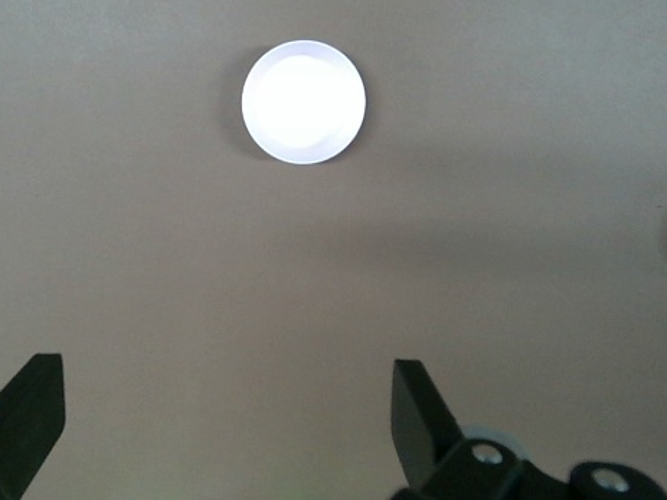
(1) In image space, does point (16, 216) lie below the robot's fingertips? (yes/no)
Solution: No
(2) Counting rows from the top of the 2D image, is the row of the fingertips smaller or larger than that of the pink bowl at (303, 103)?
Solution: Larger
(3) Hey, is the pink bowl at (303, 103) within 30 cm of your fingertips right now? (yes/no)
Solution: No
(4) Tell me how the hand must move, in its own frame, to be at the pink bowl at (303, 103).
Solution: Right: 5.1 cm, up: 10.6 cm, forward: 43.0 cm
